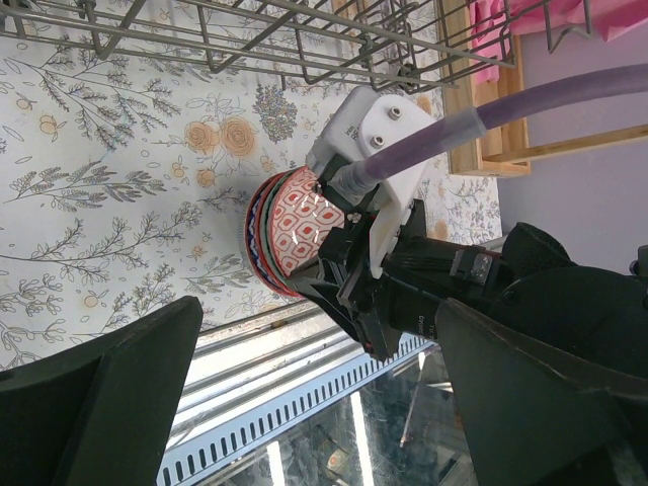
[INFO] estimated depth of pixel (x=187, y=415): 13.8in
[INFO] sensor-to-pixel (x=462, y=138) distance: 4.5in
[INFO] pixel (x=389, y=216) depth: 7.1in
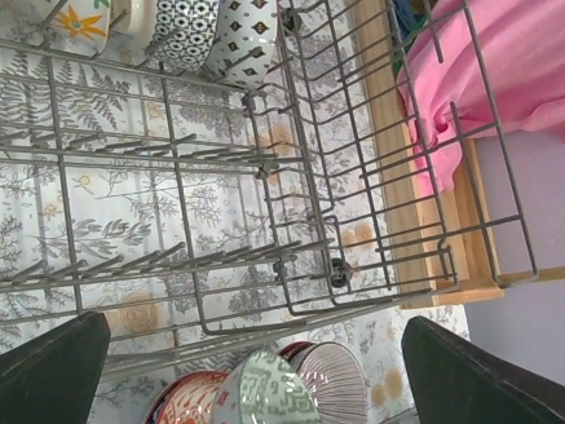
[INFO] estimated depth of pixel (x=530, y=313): 33.7in
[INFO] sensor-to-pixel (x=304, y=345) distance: 18.5in
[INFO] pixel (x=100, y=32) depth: 14.4in
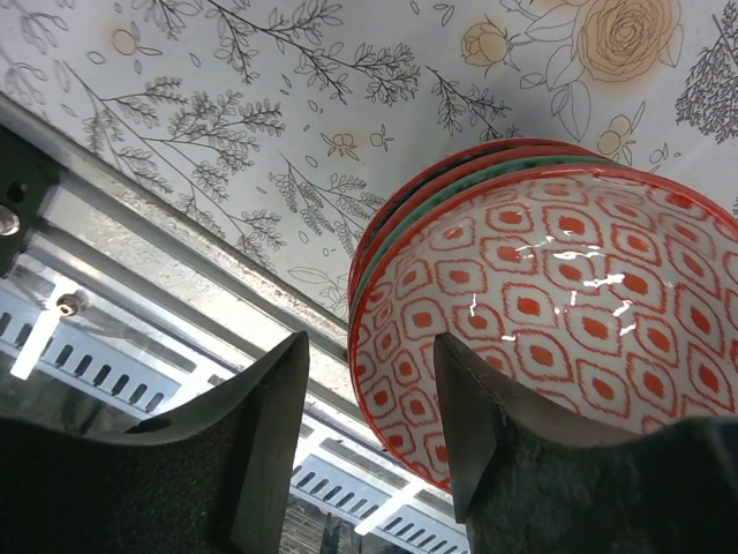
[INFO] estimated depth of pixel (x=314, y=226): 8.6in
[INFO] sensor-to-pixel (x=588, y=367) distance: 6.7in
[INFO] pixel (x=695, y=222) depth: 4.4in
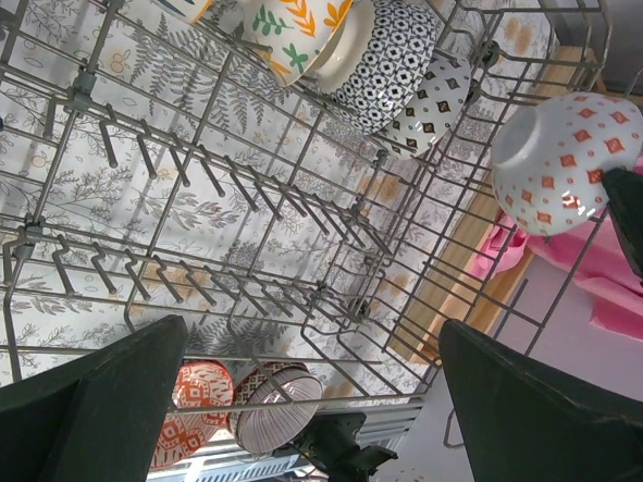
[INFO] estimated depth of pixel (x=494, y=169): 13.3in
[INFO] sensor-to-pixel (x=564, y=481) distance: 2.4in
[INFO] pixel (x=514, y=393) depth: 3.0in
